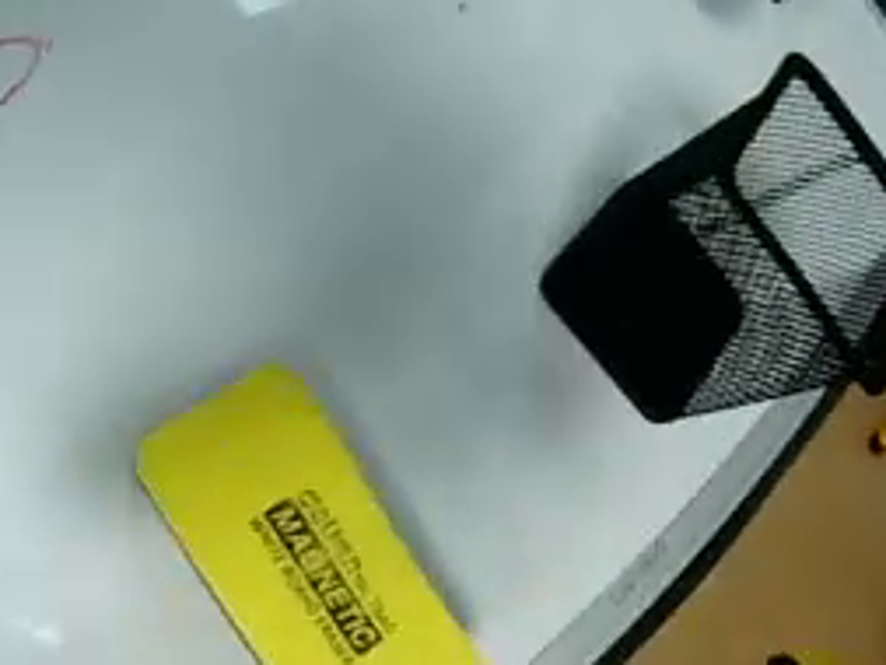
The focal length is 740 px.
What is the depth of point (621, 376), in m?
0.245
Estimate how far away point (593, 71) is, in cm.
28.2
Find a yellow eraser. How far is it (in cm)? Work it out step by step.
Location: (257, 488)
Edges: (235, 623), (392, 524)
Size in the image = sqrt((392 - 235)^2 + (623 - 524)^2) = 186 px
True size: about 4.8 cm
Depth = focal length * true size / size in the image = 740 * 4.8 / 186 = 19.1 cm
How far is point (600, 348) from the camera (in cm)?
24.5
